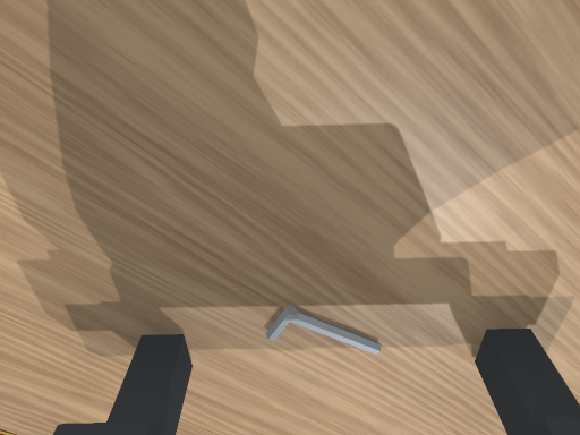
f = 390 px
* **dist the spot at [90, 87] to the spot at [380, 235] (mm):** 77
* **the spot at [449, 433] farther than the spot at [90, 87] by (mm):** 78
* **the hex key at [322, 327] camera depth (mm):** 119
